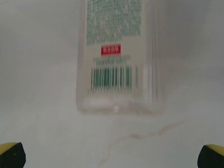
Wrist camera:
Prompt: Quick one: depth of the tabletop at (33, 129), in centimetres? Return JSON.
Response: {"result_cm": 19.8}

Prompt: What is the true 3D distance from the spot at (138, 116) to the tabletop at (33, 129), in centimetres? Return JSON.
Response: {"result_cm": 12.1}

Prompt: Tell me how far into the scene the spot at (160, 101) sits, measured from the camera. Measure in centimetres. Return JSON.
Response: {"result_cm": 16.0}

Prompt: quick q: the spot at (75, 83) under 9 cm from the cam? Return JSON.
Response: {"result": false}

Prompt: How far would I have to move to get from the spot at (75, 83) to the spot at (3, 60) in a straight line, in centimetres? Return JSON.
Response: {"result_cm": 10.8}

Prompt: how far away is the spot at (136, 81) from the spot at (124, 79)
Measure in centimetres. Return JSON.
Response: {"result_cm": 0.7}

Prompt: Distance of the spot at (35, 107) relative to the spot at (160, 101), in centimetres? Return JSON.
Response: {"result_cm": 13.7}

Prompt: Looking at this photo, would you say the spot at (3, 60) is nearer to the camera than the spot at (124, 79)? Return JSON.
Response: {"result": false}

